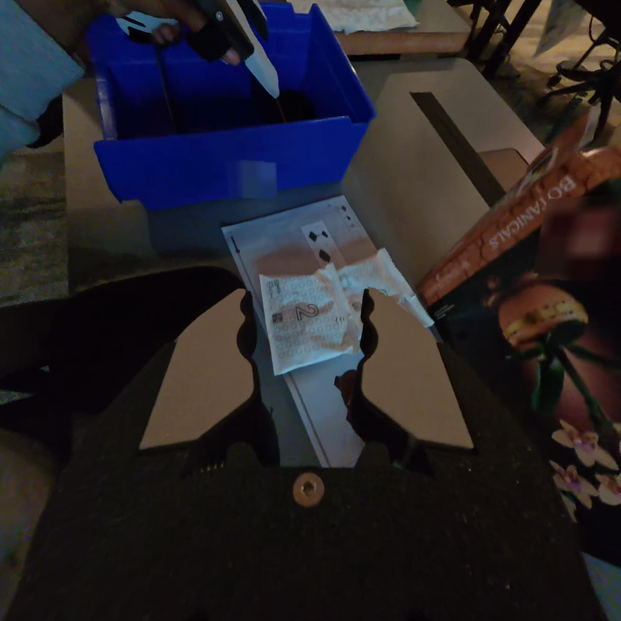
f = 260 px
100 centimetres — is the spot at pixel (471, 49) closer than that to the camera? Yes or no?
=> No.
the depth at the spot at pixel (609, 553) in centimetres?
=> From the viewpoint of this photo, the spot at pixel (609, 553) is 19.2 centimetres away.
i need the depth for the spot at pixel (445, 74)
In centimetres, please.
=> From the lens, the spot at pixel (445, 74) is about 52.8 centimetres away.
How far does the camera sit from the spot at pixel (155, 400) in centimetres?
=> The estimated depth of the spot at pixel (155, 400) from the camera is 7.0 centimetres.
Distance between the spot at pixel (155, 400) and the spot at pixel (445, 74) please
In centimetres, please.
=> Between the spot at pixel (155, 400) and the spot at pixel (445, 74), the distance is 74.9 centimetres.
